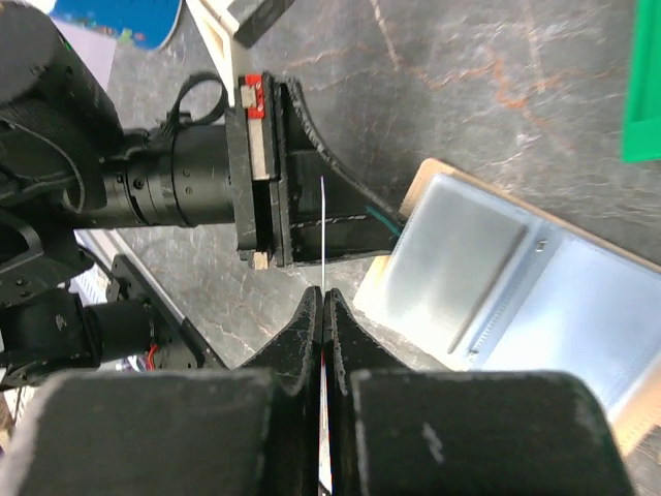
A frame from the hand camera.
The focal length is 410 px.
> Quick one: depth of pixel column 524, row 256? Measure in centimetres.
21.5 cm
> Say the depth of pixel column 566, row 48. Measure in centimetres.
19.8 cm
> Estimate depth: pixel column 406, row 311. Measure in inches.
9.6 in
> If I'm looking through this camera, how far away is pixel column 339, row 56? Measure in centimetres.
28.4 cm
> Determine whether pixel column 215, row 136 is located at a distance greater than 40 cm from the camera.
no
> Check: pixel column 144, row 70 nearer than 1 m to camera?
yes
